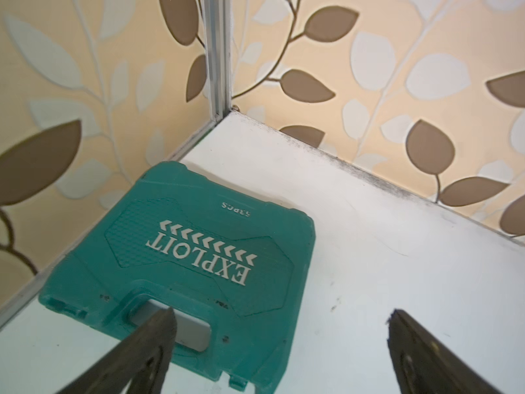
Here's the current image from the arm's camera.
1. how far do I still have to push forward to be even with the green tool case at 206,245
~14.0 centimeters
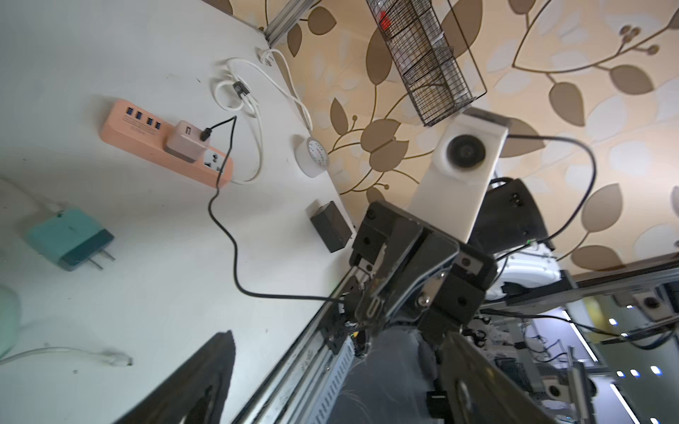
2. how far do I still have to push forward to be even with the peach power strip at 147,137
~25.2 centimeters
